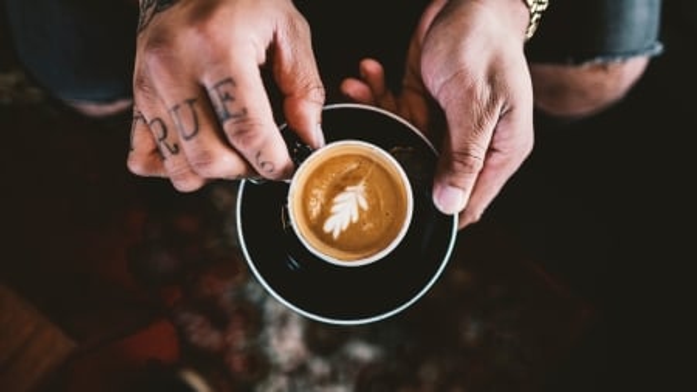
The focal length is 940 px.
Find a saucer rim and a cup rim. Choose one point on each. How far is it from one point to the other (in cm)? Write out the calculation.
Saucer rim: at (350, 319), depth ≈ 60.7 cm
Cup rim: at (374, 254), depth ≈ 58.6 cm
Difference in the image plane ≈ 4.6 cm
Depth difference = 60.7 - 58.6 = 2.1 cm
Total distance = sqrt(difference in the image plane^2 + depth difference^2) = sqrt(4.6^2 + 2.1^2) = 5.1 cm
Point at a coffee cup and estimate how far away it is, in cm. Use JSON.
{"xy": [350, 203], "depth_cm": 59.7}
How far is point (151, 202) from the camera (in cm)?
80.8
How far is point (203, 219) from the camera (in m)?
0.80
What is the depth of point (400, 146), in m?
0.62
